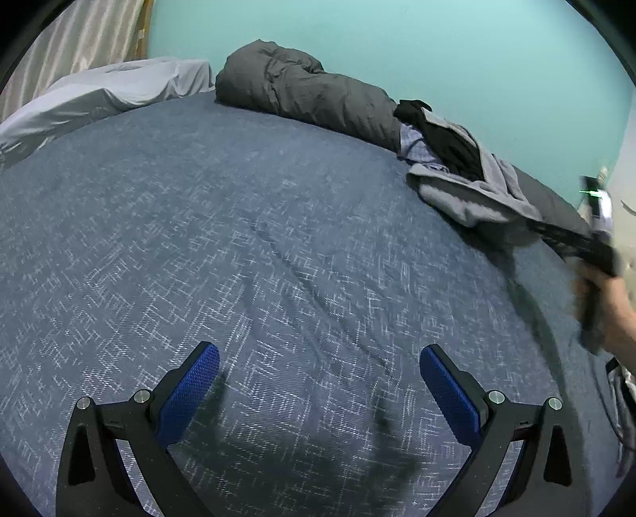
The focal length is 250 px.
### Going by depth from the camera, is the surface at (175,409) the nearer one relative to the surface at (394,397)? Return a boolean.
true

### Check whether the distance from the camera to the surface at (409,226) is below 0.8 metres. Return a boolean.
true

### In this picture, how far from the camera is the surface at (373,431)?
roughly 0.138 metres

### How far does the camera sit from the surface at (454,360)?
roughly 0.195 metres

